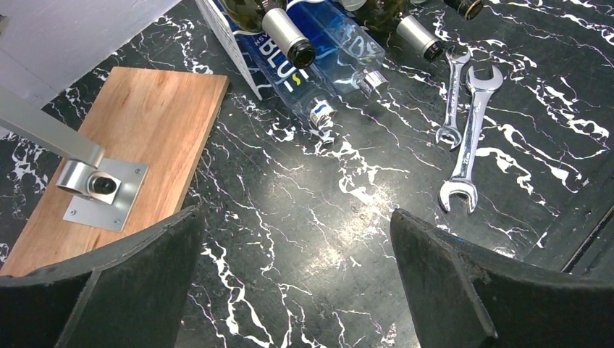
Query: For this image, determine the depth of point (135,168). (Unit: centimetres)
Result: Around 44.8 centimetres
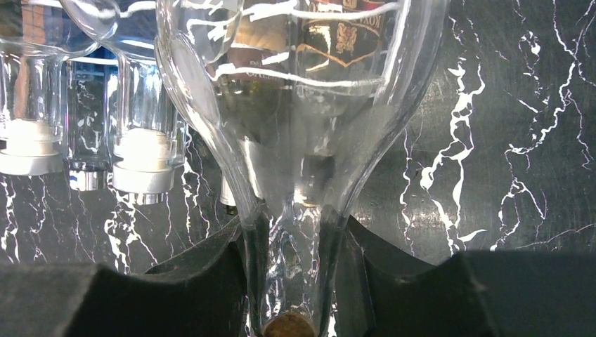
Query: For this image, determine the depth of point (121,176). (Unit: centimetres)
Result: Around 16.6 centimetres
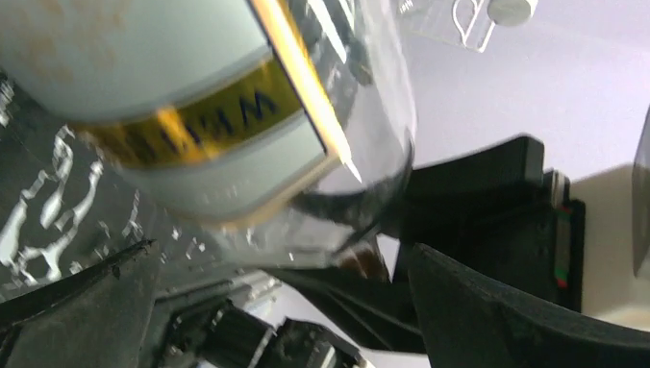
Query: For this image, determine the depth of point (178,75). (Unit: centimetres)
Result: Around 6.8 centimetres
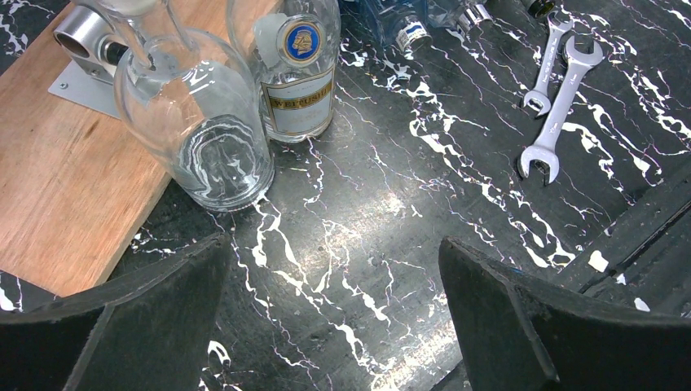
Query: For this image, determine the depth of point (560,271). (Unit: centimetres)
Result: Around 34.6 centimetres
